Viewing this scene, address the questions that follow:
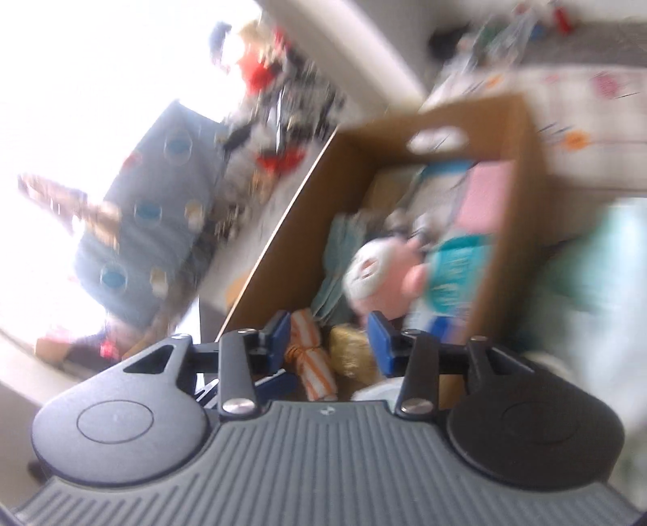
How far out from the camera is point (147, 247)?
84.63 inches

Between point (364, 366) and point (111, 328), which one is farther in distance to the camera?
point (111, 328)

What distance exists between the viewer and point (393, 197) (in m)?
0.41

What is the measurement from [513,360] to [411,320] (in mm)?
208

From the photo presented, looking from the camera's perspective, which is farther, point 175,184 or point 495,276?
point 175,184

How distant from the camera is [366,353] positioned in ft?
0.98

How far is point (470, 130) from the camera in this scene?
304 mm

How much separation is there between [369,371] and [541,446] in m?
0.26

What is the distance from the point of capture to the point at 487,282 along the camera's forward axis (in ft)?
0.55

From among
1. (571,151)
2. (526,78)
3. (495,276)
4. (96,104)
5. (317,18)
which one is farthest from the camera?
(96,104)

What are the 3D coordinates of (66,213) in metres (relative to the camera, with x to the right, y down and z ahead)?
(-1.477, -0.195, 1.240)

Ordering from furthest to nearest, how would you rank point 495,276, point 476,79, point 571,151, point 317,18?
point 317,18
point 476,79
point 571,151
point 495,276

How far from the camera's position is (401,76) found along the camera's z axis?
147.5 cm

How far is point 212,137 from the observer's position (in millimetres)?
2401

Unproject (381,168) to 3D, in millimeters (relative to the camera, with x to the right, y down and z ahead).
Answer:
(87, -126, 464)

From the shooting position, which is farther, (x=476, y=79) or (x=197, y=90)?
(x=197, y=90)

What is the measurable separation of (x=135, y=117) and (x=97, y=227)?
121.3 cm

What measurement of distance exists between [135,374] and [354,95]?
1874 mm

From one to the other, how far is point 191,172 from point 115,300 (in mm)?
1257

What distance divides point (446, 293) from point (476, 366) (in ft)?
0.65

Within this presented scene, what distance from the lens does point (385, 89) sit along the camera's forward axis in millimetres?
1655

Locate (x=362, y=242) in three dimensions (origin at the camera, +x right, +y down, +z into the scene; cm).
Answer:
(4.6, -0.7, 38.3)

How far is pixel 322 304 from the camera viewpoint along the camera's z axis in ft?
1.27
